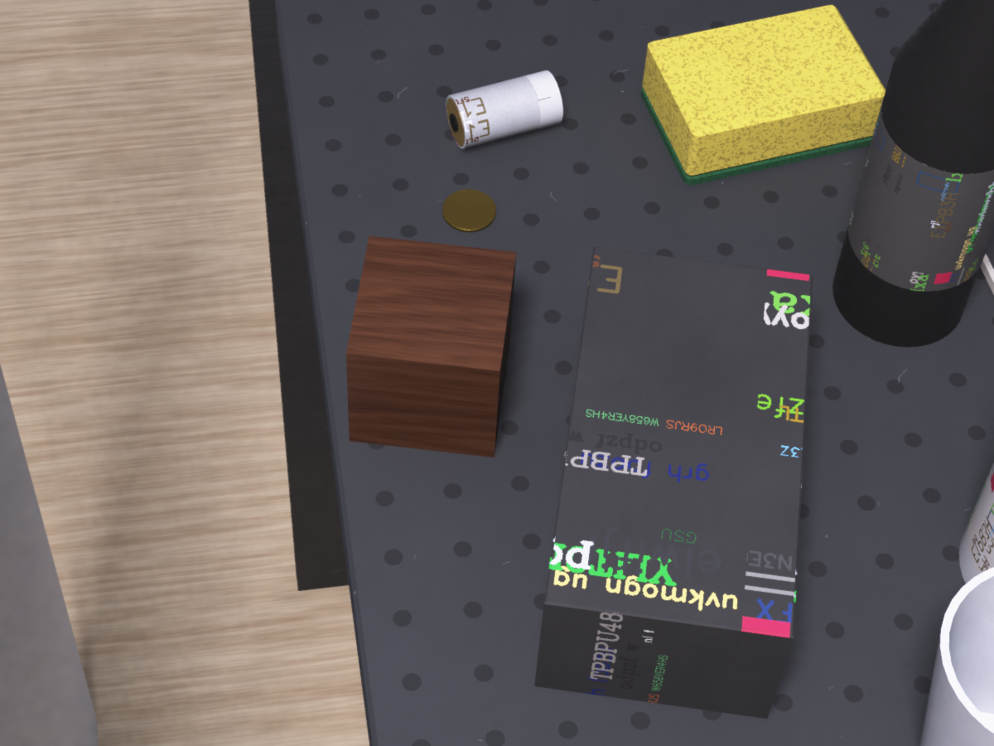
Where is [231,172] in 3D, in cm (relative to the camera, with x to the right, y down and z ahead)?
(-26.1, -19.7, 196.9)

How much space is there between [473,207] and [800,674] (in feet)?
0.891

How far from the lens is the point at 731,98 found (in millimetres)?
929

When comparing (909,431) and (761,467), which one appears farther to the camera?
(909,431)

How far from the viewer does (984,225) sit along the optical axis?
834 mm

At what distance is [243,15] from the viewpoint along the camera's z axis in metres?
2.099

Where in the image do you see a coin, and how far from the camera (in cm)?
[469,210], 92.7 cm

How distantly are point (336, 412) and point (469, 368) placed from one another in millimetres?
85

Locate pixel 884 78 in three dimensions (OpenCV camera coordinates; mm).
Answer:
(192, -146, 991)

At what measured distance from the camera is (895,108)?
79.9 cm

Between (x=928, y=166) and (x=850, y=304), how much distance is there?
10.5 cm

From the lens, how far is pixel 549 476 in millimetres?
845

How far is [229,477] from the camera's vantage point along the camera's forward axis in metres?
1.759

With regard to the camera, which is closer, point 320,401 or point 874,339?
point 874,339

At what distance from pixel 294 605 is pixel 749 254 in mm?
854

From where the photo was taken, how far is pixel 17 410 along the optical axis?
5.880 ft

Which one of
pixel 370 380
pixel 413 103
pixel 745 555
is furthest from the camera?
pixel 413 103

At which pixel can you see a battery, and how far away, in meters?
(504, 109), 0.938 meters

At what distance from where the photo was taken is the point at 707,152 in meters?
0.927
